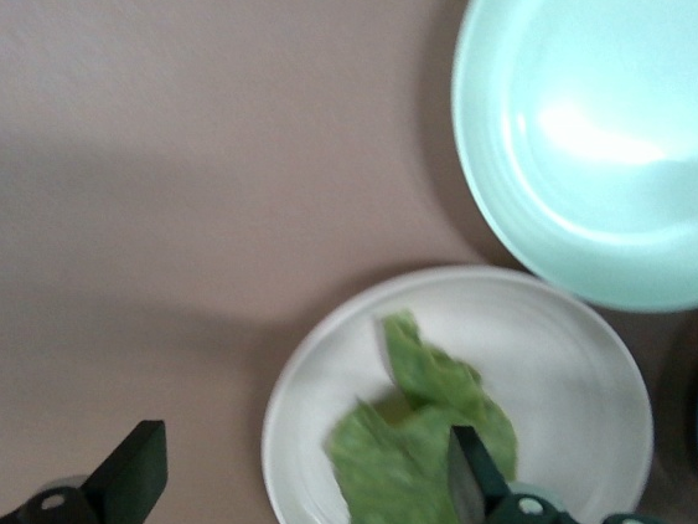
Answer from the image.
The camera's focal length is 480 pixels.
lettuce pixel ... column 417, row 448
Euclidean distance the spot at pixel column 378, row 49 to the spot at pixel column 697, row 312 ... 8.5 in
line length the spot at pixel column 52, row 36 to the spot at pixel column 35, row 323 ... 5.6 in
